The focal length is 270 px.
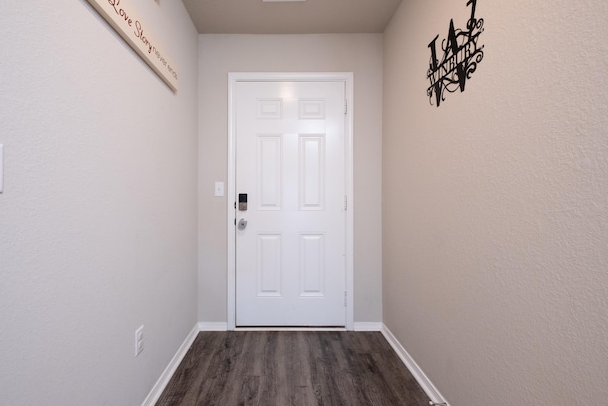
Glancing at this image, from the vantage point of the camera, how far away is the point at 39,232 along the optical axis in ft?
2.50

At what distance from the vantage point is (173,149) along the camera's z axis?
168 cm

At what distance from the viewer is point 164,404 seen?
4.62ft

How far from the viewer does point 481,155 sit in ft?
3.59

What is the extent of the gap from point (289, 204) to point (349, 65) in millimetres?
1249

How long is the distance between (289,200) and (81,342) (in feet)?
5.01

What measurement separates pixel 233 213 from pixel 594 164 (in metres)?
2.00

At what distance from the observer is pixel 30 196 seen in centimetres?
73

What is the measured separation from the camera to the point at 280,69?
7.12 ft

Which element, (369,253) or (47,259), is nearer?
(47,259)

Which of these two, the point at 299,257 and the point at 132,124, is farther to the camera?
the point at 299,257

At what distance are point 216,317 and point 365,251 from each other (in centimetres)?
133

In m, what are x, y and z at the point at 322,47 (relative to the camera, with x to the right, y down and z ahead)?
(0.15, -1.28, 2.17)

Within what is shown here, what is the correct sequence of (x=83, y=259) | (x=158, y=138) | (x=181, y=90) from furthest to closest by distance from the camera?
(x=181, y=90) > (x=158, y=138) > (x=83, y=259)

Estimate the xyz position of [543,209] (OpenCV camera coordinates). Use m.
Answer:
(0.74, 0.02, 0.84)

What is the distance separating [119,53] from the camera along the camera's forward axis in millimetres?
1101

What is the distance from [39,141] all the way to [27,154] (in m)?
0.06

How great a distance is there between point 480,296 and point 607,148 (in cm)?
67

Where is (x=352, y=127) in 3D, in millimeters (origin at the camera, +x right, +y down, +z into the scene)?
(397, -622, 2191)

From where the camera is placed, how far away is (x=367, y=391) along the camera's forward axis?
4.99 ft

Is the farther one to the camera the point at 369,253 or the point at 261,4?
the point at 369,253

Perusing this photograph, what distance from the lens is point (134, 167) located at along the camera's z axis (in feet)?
4.02

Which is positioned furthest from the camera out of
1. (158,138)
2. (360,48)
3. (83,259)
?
(360,48)
